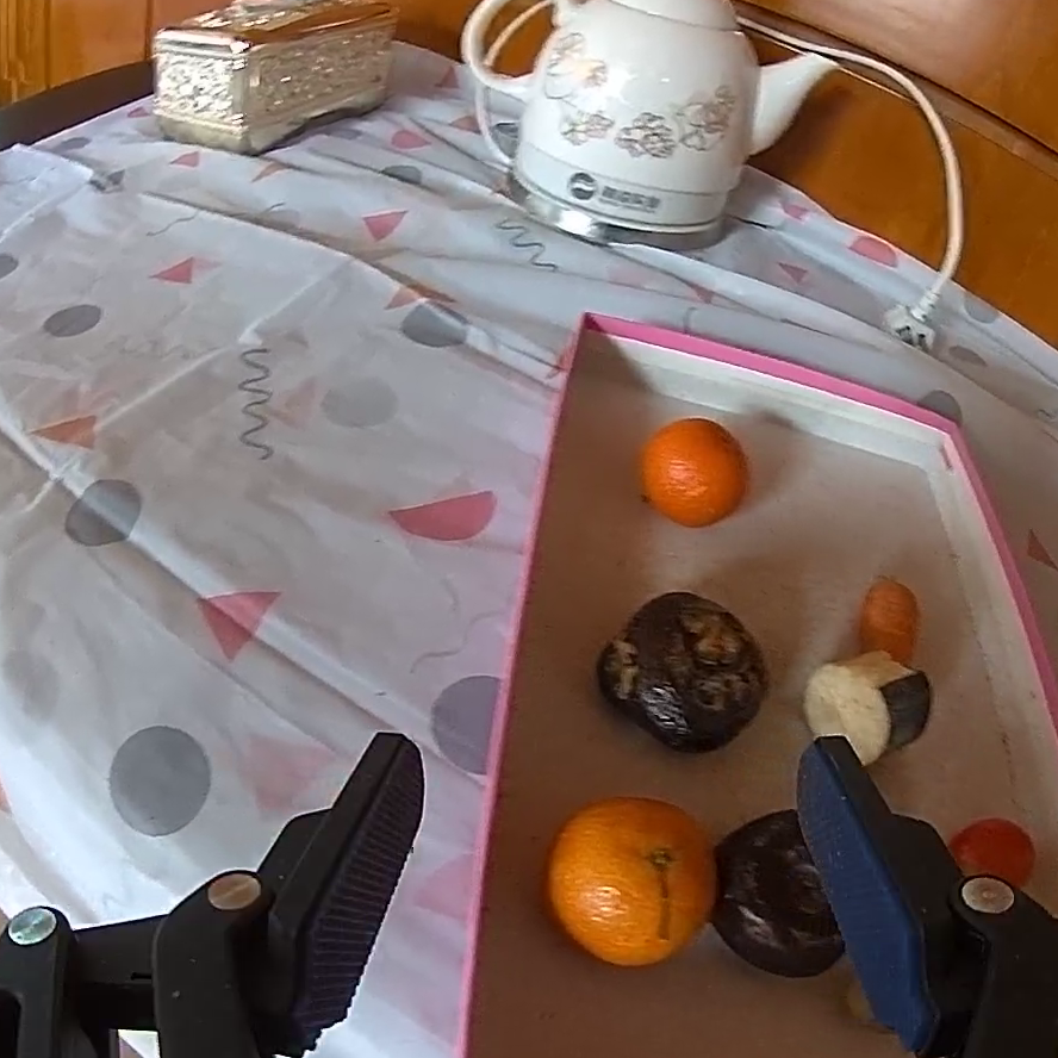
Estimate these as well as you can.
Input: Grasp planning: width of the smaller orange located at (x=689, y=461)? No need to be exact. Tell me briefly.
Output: Around 4 cm, I'd say.
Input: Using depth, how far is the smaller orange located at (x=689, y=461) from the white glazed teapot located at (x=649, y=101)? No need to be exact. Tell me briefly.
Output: ~25 cm
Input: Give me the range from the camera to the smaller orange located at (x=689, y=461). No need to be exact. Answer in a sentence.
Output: Its depth is about 25 cm.
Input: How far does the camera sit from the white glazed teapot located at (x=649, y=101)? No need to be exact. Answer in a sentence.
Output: The depth is 36 cm.
